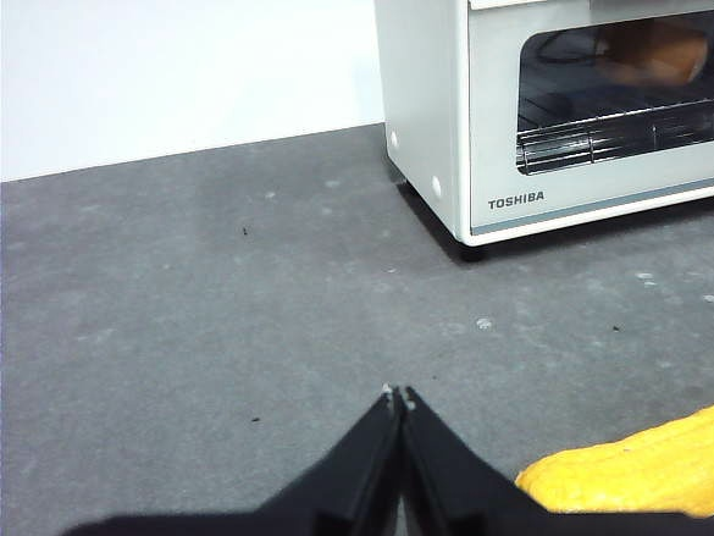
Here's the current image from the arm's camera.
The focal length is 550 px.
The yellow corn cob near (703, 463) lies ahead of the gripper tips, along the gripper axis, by 6.4 cm.
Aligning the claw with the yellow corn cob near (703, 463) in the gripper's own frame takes 11.0 cm right and 5.9 cm down.
